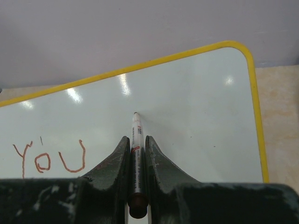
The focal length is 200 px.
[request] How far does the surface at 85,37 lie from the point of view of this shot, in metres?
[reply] 0.495
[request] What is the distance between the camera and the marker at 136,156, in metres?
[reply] 0.116
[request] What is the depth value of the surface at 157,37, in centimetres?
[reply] 47.3
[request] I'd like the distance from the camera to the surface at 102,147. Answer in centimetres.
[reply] 23.3
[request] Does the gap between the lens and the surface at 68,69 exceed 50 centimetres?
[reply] Yep
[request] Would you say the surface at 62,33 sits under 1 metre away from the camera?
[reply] Yep
